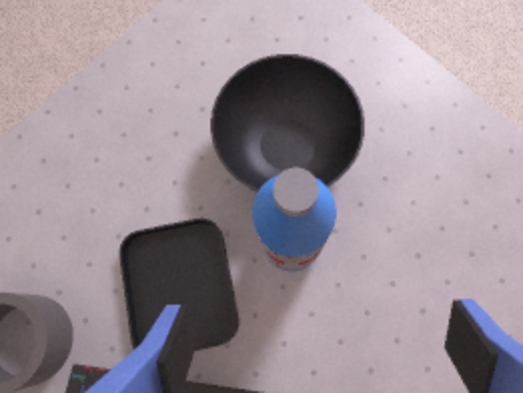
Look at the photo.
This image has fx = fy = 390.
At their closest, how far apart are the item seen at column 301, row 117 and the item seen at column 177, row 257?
2 in.
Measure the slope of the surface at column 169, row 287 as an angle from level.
0°.
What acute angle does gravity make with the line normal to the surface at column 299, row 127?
3°.
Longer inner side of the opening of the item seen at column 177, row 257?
5 in.
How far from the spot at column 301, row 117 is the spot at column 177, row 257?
9 in.
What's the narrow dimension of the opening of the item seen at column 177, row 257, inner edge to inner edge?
4 in.
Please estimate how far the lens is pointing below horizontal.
73°.
